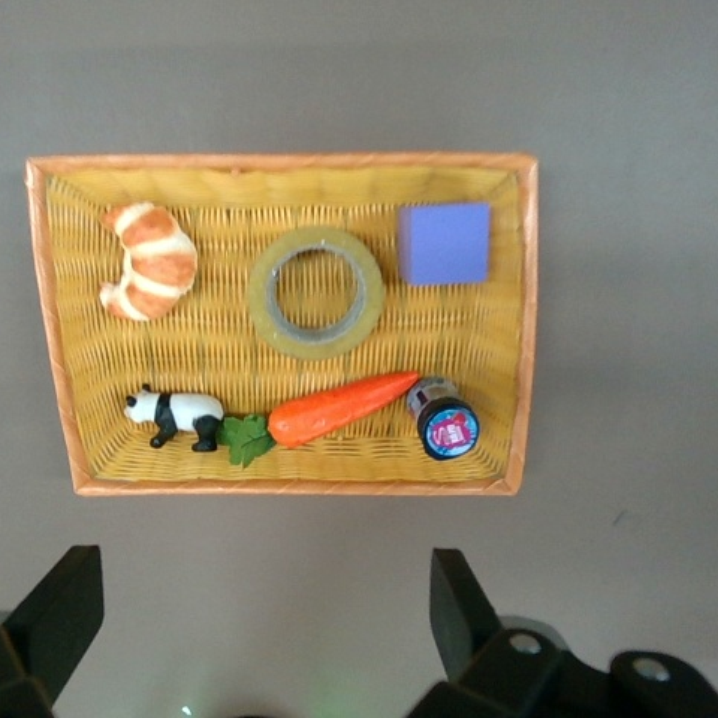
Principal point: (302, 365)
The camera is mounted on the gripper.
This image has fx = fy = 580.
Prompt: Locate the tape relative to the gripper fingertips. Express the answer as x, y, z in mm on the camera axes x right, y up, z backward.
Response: (41, 86, -321)

